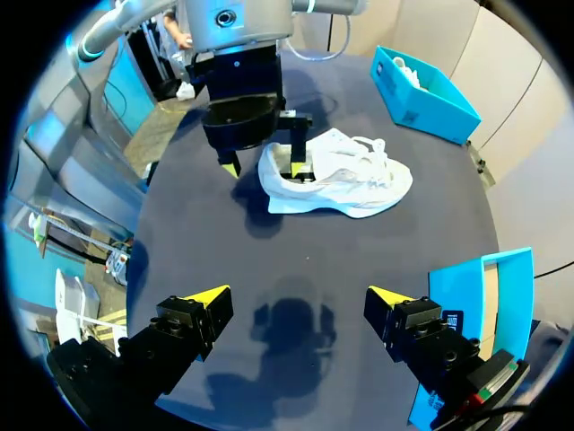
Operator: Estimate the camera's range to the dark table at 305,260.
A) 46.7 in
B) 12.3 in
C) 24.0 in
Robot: B
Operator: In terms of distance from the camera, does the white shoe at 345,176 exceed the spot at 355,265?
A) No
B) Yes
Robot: A
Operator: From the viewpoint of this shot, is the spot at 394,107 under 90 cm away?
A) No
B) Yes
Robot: B
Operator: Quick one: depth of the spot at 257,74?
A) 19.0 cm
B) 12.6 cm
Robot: B
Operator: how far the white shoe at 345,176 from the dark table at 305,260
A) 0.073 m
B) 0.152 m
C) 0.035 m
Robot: B
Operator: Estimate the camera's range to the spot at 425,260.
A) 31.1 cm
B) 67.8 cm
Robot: A
